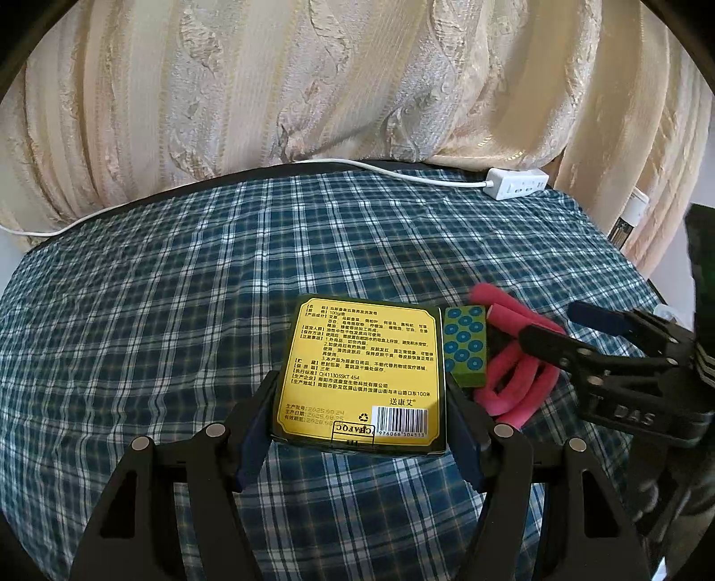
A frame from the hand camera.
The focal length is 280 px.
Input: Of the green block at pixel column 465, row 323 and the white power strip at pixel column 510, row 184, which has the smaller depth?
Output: green block
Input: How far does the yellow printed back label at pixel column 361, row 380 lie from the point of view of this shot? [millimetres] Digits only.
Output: 100
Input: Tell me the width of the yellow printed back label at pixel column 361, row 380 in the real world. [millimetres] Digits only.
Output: 60
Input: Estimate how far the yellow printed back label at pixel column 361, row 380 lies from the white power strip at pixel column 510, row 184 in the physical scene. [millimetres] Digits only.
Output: 404
